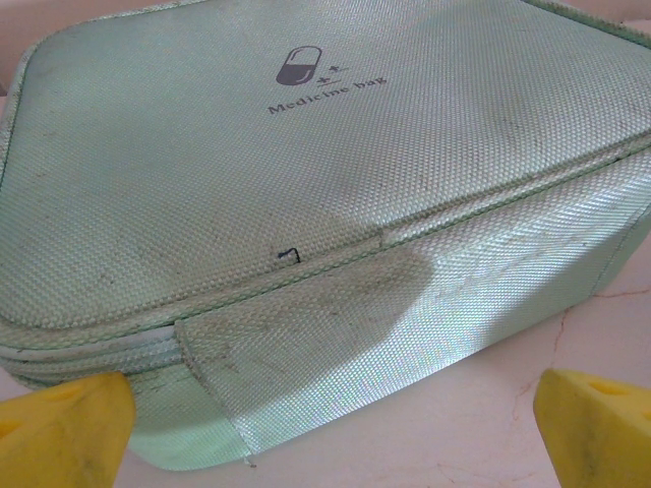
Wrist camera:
the point at (145, 205) depth value = 11.6 cm
depth to the point at (174, 326) = 9.2 cm
the point at (523, 117) distance to camera = 12.9 cm
the point at (610, 95) depth estimate = 13.2 cm
depth order the point at (30, 471) vs the point at (545, 452) - farther = the point at (545, 452)
camera range to the point at (21, 258) = 10.4 cm
est. distance the point at (174, 326) to the point at (21, 258) = 4.9 cm
